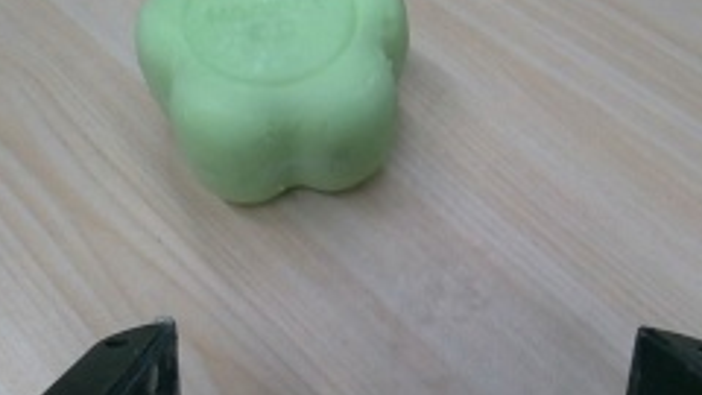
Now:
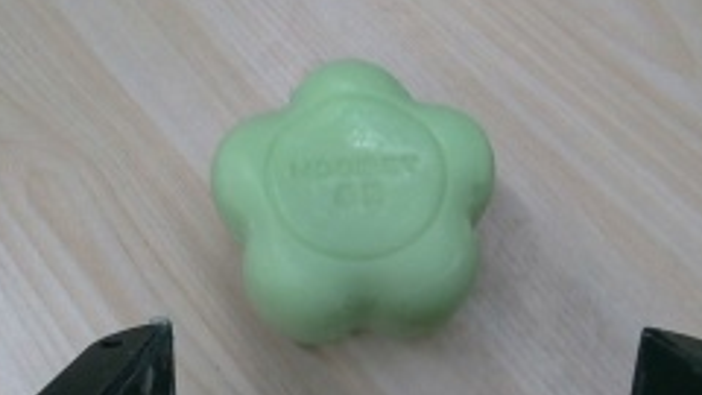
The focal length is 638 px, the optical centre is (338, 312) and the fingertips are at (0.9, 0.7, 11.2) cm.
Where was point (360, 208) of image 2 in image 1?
[275, 42]
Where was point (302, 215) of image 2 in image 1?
[220, 52]
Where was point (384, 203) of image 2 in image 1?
[297, 36]
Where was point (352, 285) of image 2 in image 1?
[272, 108]
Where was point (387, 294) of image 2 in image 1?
[307, 116]
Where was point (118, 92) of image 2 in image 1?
[52, 10]
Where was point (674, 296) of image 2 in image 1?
[600, 141]
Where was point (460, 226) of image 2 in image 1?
[373, 54]
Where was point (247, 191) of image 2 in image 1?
[166, 41]
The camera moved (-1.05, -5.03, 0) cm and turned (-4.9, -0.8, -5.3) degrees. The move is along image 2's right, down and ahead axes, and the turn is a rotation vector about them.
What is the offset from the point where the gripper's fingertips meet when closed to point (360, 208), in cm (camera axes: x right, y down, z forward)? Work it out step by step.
Same point in image 1: (275, 42)
Lens distortion: small
With the camera's turn undone = (275, 42) rotated by (4.9, 0.8, 5.3) degrees = (310, -29)
Shift in y = -29 − 208 = -237 px
Pixels from centre = -29 − 312 = -341 px
Depth = (focal length × move down − pixels from centre × move ahead) ÷ shift = (638 × (-5.03) − (-341) × 0) ÷ (-237) = (-3209.14 − 0) ÷ (-237) = -3209.14 ÷ (-237) = 13.5 cm
Right of the camera = (x − centre x) × depth ÷ focal length = (360 − 338) × 13.5 ÷ 638 = 0.5 cm
Down from the camera = (y − centre y) × depth ÷ focal length = (208 − 312) × 13.5 ÷ 638 = -2.2 cm
From the fingertips = (right, down, depth) − fingertips = (0.5, -2.2, 13.5) − (0.9, 0.7, 11.2) = (-0.4, -2.9, 2.3) cm
Between the fingers? no
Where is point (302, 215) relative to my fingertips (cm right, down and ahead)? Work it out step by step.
Same point in image 1: (220, 52)
Lens distortion: small
With the camera's turn undone = (220, 52) rotated by (4.9, 0.8, 5.3) degrees = (253, -23)
Shift in y = -23 − 215 = -238 px
Pixels from centre = -23 − 312 = -335 px
Depth = (focal length × move down − pixels from centre × move ahead) ÷ shift = (638 × (-5.03) − (-335) × 0) ÷ (-238) = (-3209.14 − 0) ÷ (-238) = -3209.14 ÷ (-238) = 13.5 cm
Right of the camera = (x − centre x) × depth ÷ focal length = (302 − 338) × 13.5 ÷ 638 = -0.8 cm
Down from the camera = (y − centre y) × depth ÷ focal length = (215 − 312) × 13.5 ÷ 638 = -2.1 cm
From the fingertips = (right, down, depth) − fingertips = (-0.8, -2.1, 13.5) − (0.9, 0.7, 11.2) = (-1.7, -2.8, 2.3) cm
Between the fingers? no
